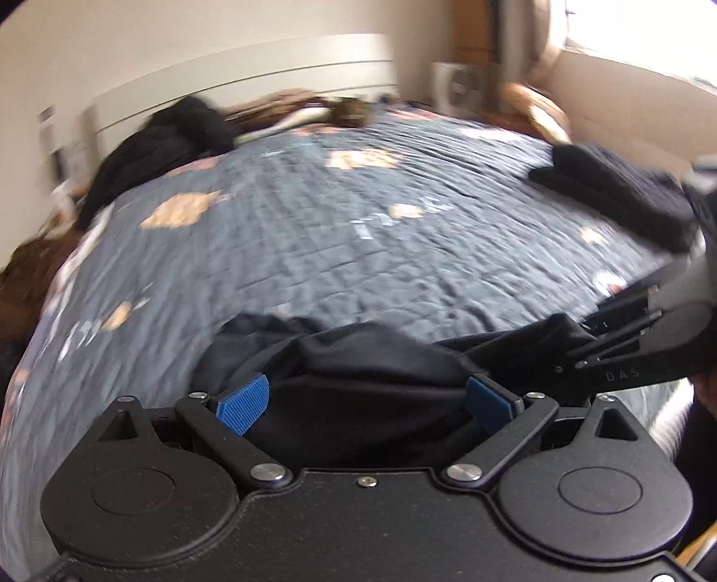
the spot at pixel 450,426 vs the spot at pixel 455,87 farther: the spot at pixel 455,87
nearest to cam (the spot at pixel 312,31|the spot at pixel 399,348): the spot at pixel 399,348
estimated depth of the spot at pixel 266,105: 50.4 inches
